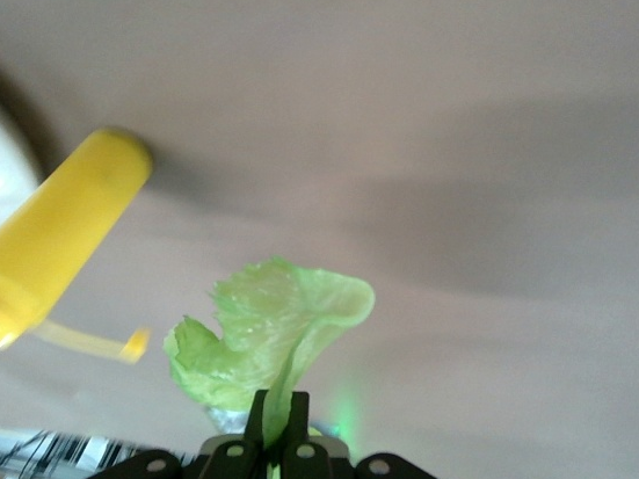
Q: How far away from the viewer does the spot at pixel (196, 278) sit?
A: 413mm
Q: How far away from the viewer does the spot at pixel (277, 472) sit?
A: 159mm
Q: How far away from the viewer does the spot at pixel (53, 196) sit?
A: 255mm
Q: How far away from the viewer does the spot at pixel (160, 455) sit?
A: 110mm
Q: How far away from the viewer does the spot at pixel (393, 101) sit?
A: 252mm
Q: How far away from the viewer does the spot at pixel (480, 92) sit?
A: 240mm
